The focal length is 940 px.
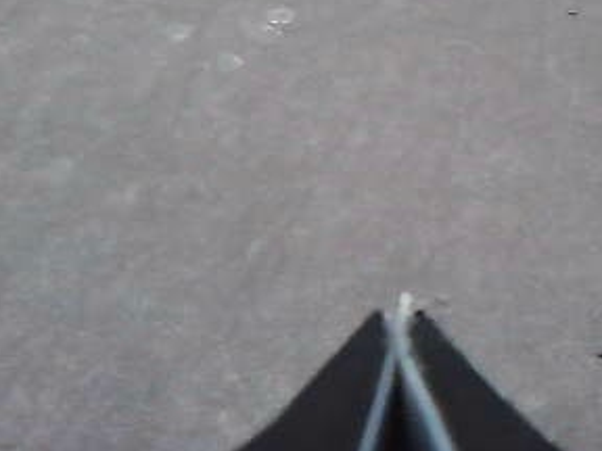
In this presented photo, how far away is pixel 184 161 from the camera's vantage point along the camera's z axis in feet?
1.220

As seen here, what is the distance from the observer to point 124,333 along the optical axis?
11.82 inches

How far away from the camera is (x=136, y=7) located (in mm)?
482

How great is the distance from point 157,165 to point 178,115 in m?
0.036

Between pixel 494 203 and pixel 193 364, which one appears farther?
pixel 494 203

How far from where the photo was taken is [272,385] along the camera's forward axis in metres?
0.281

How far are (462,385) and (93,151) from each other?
0.296 m

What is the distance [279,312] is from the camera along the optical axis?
30.5 cm

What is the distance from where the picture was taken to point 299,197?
35.3 cm

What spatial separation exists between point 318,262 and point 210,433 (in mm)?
77

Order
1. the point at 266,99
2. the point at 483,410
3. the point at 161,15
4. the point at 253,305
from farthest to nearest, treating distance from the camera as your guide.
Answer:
the point at 161,15
the point at 266,99
the point at 253,305
the point at 483,410

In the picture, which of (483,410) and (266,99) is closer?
(483,410)

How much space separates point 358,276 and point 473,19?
20.6cm

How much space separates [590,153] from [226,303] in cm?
16.3

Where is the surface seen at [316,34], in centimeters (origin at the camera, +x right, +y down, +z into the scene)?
(0.7, -9.4, 45.8)

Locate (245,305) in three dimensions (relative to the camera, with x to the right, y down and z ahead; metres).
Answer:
(-0.017, 0.026, 0.308)

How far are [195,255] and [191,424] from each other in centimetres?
7.3

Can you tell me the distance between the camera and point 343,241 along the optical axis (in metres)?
0.333

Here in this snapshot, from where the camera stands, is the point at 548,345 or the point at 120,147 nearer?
the point at 548,345

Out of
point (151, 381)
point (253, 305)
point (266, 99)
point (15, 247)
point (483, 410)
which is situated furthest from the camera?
point (266, 99)

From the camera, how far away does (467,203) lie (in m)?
0.347

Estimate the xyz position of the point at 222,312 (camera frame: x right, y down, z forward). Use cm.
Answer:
(-2.4, 2.7, 30.6)

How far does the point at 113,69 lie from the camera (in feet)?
1.411
